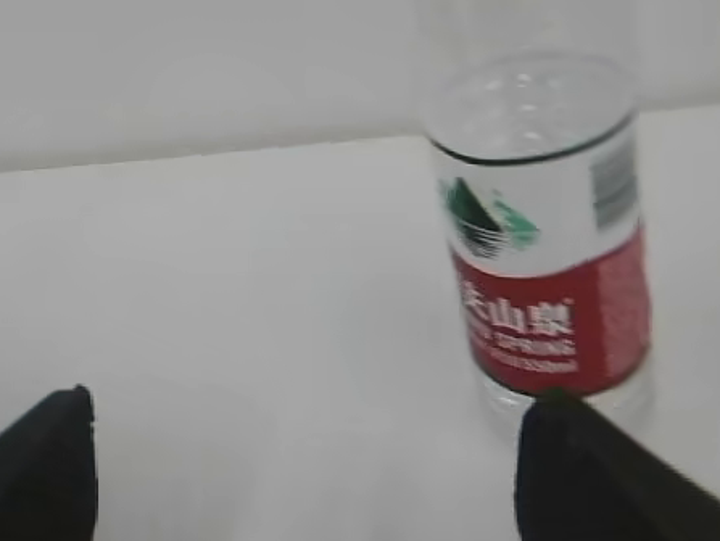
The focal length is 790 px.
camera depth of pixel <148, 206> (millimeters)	439
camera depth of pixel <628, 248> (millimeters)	220
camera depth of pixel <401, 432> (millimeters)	280
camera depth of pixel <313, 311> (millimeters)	340
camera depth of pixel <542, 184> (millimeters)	199
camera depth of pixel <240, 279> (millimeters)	369
